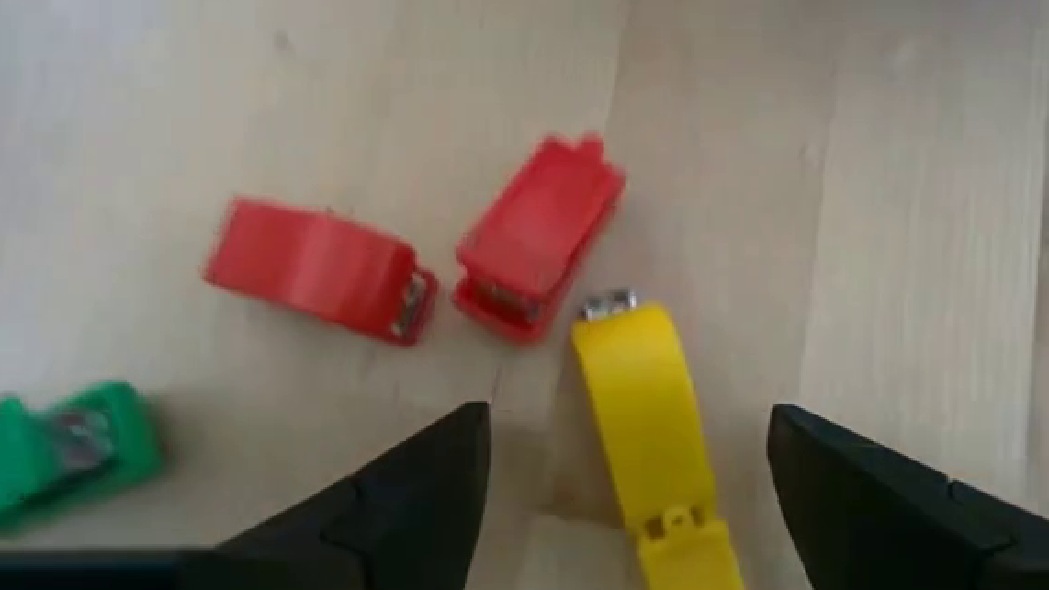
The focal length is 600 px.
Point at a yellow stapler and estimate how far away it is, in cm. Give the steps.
Position in the image: (660, 475)
Opposite edges: (615, 498), (711, 471)
Apparent size = √((711 − 615)² + (498 − 471)²) = 100 px
Real size ≈ 1.7 cm
Depth = focal length × real size ÷ apparent size = 600 × 1.7 ÷ 100 = 10.2 cm
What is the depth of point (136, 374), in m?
0.11
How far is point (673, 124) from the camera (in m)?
0.12
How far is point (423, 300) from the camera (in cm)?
11.3
